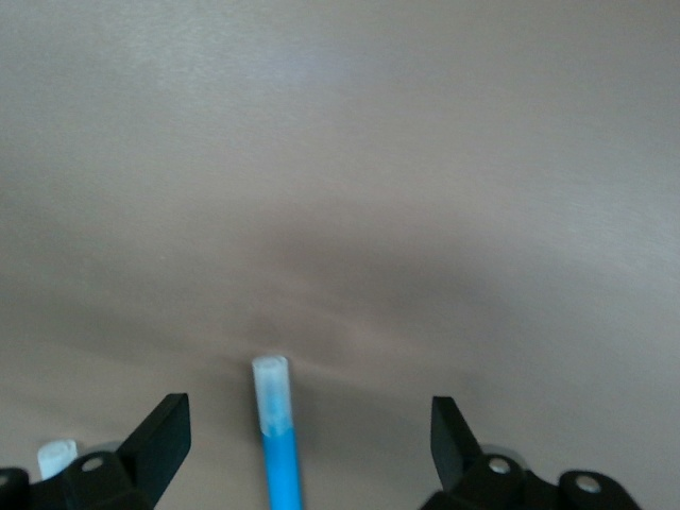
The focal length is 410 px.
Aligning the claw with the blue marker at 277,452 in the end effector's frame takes 0.020m to the left and 0.039m down.
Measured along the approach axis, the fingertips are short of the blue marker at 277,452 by 0.030m.
